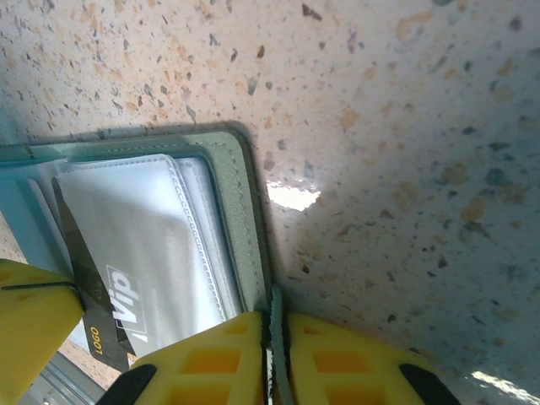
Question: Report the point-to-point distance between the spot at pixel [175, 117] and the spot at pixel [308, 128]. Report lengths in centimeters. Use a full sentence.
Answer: The straight-line distance between the spot at pixel [175, 117] and the spot at pixel [308, 128] is 3.7 cm.

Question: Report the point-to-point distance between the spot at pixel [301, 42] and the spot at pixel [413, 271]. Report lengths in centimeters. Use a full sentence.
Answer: The straight-line distance between the spot at pixel [301, 42] and the spot at pixel [413, 271] is 4.9 cm.

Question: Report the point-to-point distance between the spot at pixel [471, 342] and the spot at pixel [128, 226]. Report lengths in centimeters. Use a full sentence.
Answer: The straight-line distance between the spot at pixel [471, 342] and the spot at pixel [128, 226] is 9.2 cm.

